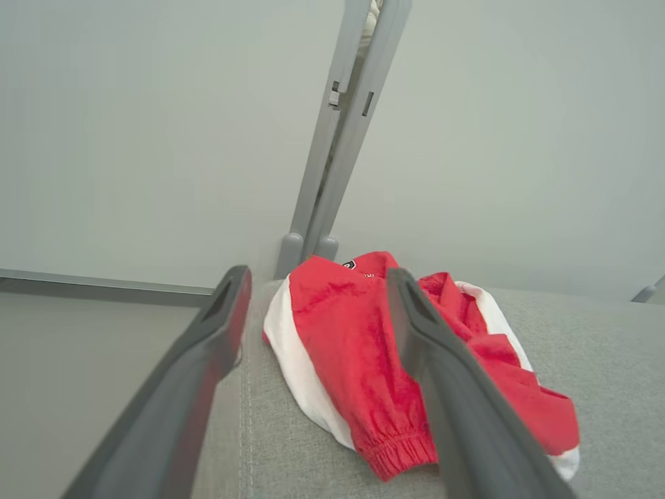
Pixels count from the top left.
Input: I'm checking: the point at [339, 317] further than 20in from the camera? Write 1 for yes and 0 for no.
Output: 0
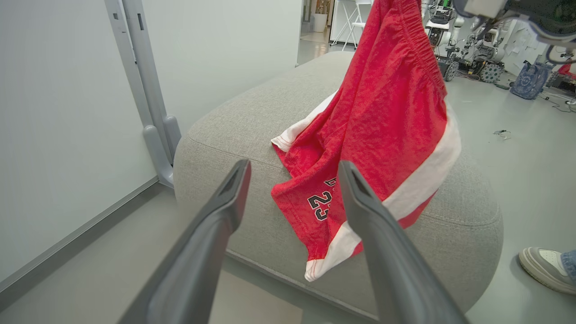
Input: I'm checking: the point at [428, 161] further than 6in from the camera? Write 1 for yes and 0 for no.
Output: 1
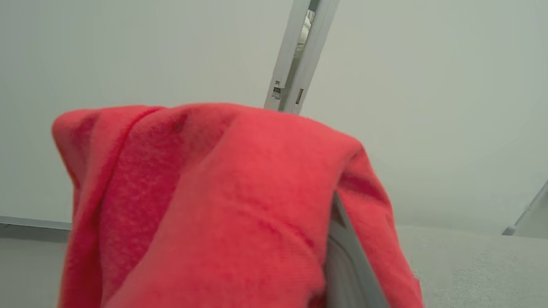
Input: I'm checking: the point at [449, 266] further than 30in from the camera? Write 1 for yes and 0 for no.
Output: 0
